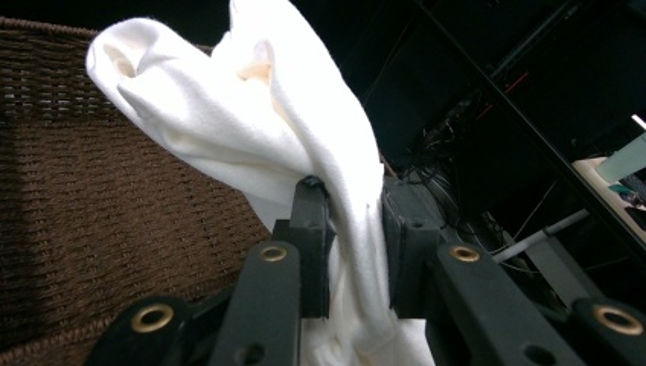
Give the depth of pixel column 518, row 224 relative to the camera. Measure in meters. Pixel column 518, row 224 sits about 1.665 meters away.
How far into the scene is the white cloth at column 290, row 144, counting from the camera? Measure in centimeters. About 9.5 centimeters.
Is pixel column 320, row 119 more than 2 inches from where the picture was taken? Yes
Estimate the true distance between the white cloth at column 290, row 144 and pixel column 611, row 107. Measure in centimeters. Just about 152.1 centimeters.
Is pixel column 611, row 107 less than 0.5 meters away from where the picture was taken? No
